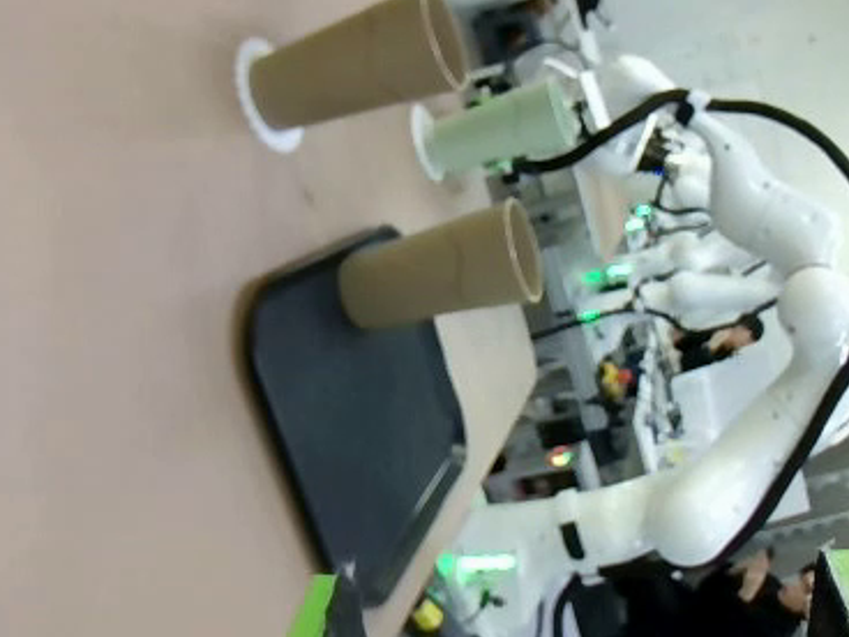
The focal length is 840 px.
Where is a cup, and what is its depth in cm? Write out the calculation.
Location: (471, 261)
Edge pixels: (340, 283), (538, 247)
Size in the image = sqrt((538 - 340)^2 + (283 - 247)^2) = 201 px
Actual size: about 17.2 cm
Distance from the camera = focal length * actual size / size in the image = 840 * 17.2 / 201 = 71.9 cm
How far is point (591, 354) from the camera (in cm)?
252.5
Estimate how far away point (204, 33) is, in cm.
58.1
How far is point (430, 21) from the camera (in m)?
0.637
